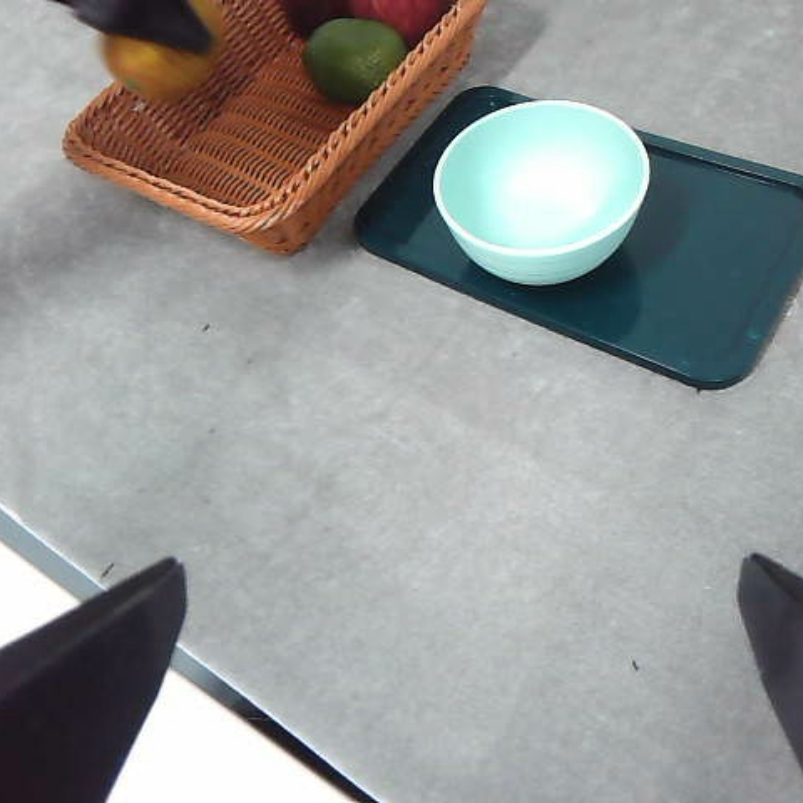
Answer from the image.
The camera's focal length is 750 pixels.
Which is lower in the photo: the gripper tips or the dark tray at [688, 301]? the gripper tips
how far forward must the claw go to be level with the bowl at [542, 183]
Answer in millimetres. about 386mm
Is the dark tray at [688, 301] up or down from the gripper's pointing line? down
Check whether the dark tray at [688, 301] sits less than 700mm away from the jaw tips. yes
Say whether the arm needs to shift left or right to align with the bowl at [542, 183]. right
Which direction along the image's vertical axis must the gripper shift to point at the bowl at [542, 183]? up
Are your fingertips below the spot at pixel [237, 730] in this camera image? no
